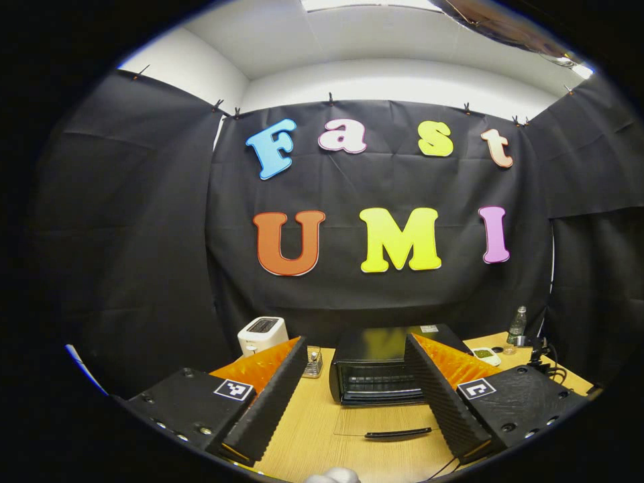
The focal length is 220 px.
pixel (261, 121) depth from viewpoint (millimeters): 927
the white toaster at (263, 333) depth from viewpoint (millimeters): 581
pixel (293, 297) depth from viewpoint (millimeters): 813
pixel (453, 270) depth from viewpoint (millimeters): 707
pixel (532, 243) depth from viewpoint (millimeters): 611
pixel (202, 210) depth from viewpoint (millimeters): 823
